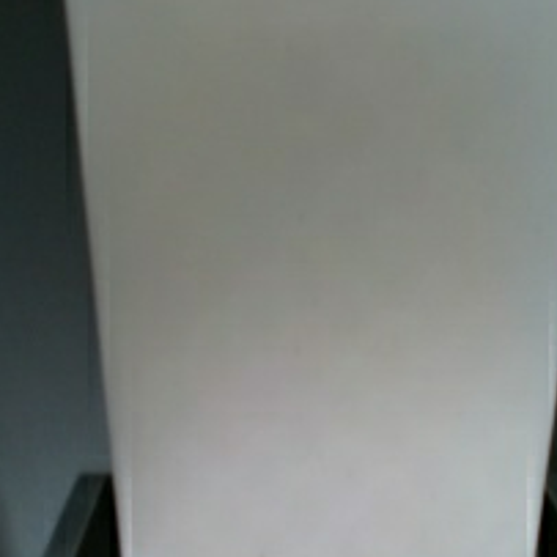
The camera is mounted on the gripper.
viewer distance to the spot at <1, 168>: 6 inches.
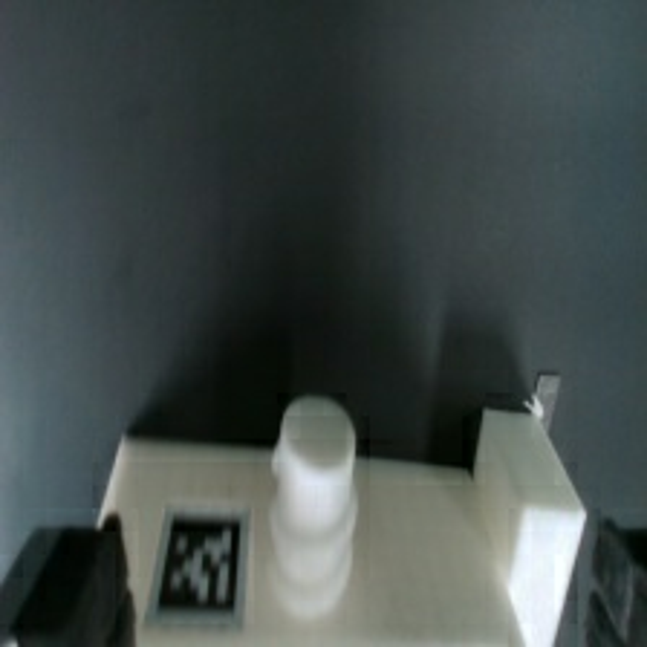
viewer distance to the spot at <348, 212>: 5 inches.
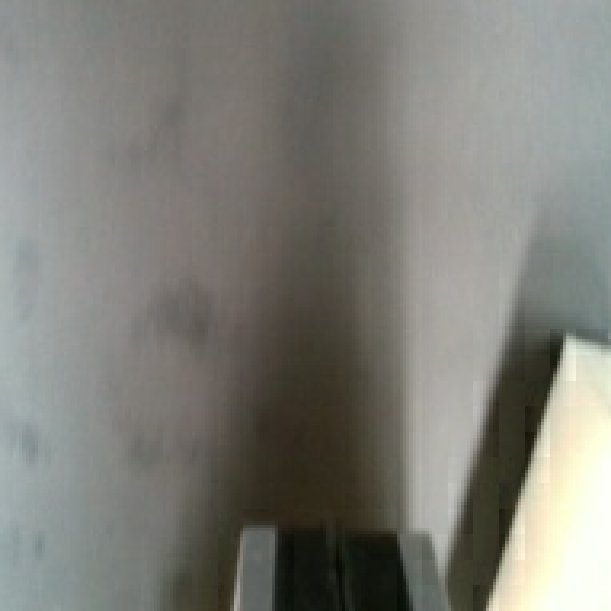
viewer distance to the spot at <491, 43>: 5 inches.
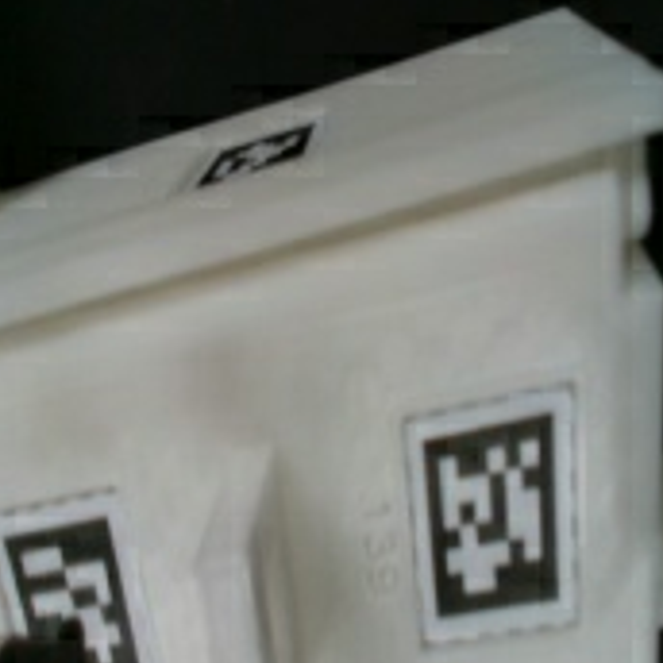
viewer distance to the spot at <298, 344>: 4 inches.
